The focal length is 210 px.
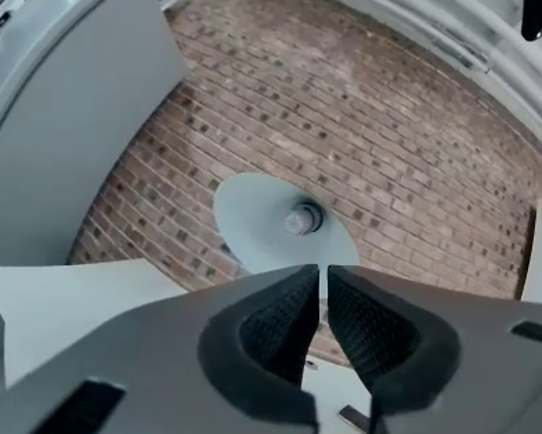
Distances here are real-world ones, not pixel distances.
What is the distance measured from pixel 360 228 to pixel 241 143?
23.81 inches

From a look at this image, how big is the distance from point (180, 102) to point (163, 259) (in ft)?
2.229

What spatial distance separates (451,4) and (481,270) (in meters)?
1.496

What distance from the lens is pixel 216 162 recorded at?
33.26 inches

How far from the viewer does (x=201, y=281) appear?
2.735ft

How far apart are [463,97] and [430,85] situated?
273 mm

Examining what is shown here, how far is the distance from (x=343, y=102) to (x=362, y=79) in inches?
7.94

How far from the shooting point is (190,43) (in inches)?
34.80

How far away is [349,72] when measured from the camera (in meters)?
0.830

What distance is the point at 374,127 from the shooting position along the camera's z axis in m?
0.811

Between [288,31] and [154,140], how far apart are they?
906mm

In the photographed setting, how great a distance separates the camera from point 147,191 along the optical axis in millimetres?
859

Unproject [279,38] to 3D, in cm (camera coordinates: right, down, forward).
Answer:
(0.2, -94.2, 85.9)

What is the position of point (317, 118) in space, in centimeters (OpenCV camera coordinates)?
(19.4, -43.2, 82.7)

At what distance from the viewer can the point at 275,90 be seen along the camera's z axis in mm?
844

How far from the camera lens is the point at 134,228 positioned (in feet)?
2.816

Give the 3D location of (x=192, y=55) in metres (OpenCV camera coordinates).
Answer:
(-0.454, -0.796, 0.879)

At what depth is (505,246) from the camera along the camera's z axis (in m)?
0.734
